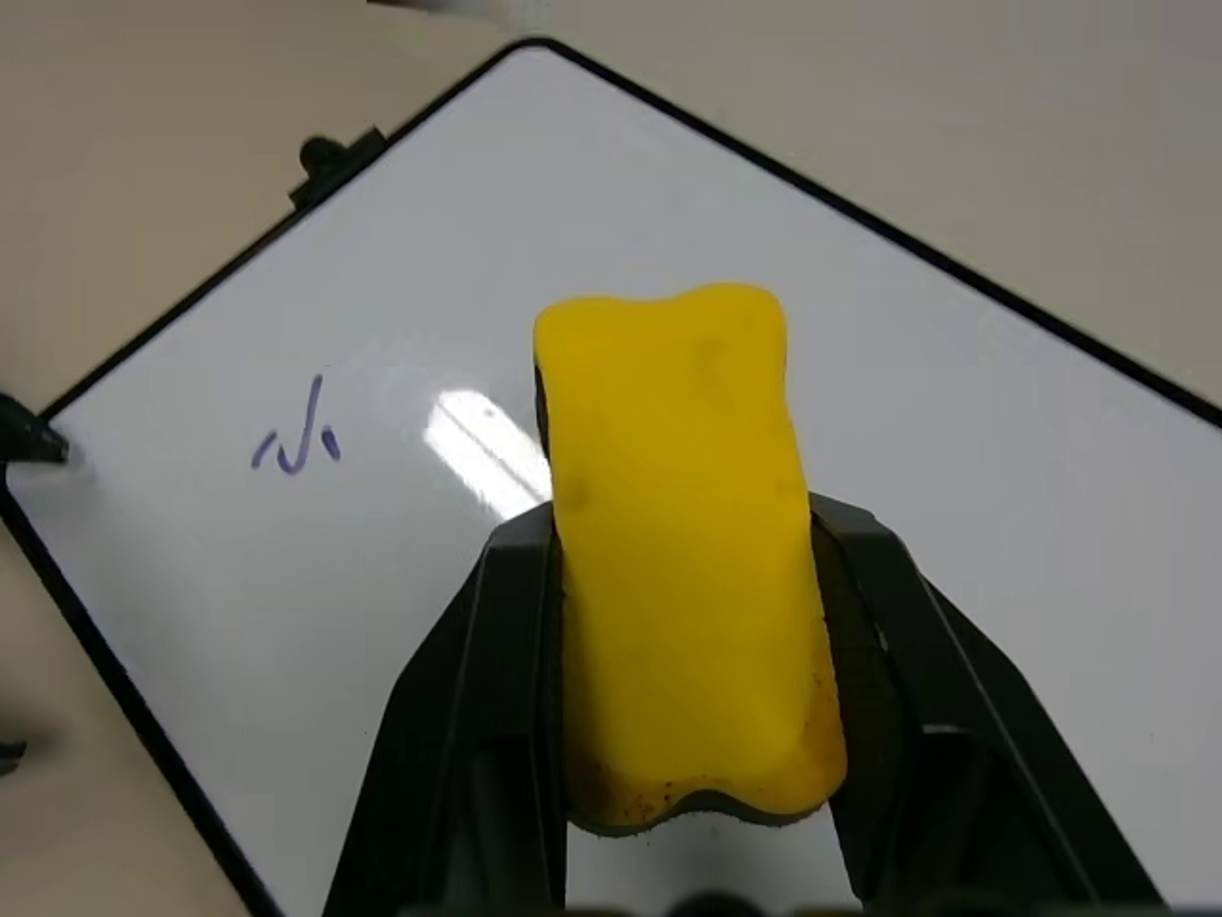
Does a 6.7 centimeters opening suffice to grasp the eraser across its width? Return a boolean. true
Let me know the length of the eraser. Use centimetres. Digits only. 6.2
Estimate the distance between the camera and the eraser. Use centimetres. Digits only. 8.1
